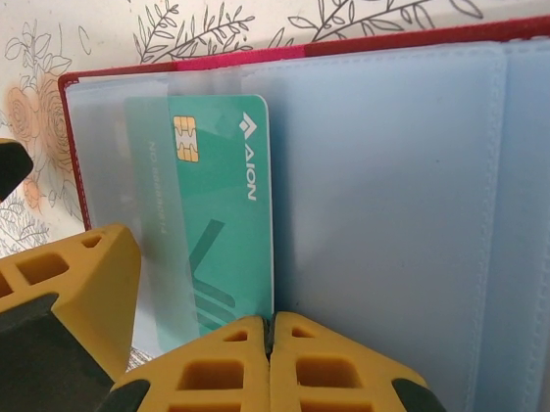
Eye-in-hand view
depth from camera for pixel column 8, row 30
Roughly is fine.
roughly 17 centimeters

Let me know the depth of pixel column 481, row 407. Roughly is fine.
roughly 8 centimeters

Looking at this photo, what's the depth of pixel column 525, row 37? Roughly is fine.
roughly 6 centimeters

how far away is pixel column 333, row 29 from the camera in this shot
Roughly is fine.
roughly 8 centimeters

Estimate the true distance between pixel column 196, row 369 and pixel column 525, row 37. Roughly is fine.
roughly 8 centimeters

